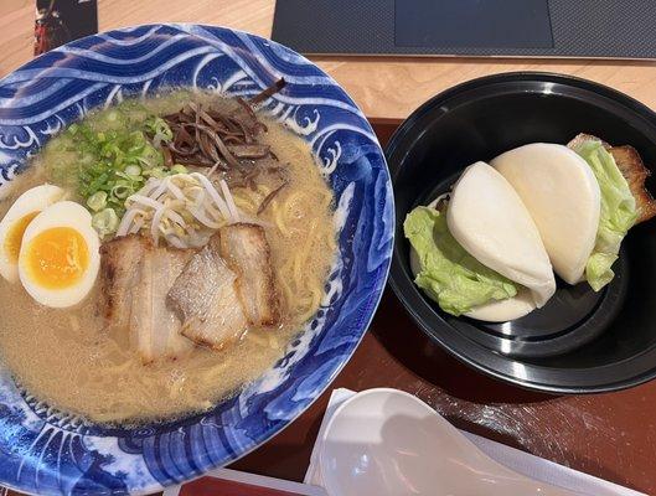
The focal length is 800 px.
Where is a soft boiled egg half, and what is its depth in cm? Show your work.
Location: (60, 256)
Edge pixels: (52, 306), (67, 201)
Apparent size = √((67 - 52)² + (306 - 201)²) = 106 px
True size ≈ 5.8 cm
Distance = focal length × true size / apparent size = 800 × 5.8 / 106 = 43.8 cm
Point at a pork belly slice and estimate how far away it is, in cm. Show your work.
Location: (143, 295)
Edge pixels: (125, 237), (160, 358)
Apparent size = √((160 - 125)² + (358 - 237)²) = 126 px
True size ≈ 6.5 cm
Distance = focal length × true size / apparent size = 800 × 6.5 / 126 = 41.3 cm
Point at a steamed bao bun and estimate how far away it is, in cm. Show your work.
Location: (499, 241)
Edge pixels: (465, 169), (530, 311)
Apparent size = √((530 - 465)² + (311 - 169)²) = 156 px
True size ≈ 7.8 cm
Distance = focal length × true size / apparent size = 800 × 7.8 / 156 = 40.0 cm
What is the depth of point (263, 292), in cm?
40.8
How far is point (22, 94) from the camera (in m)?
0.45
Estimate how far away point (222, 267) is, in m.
0.41
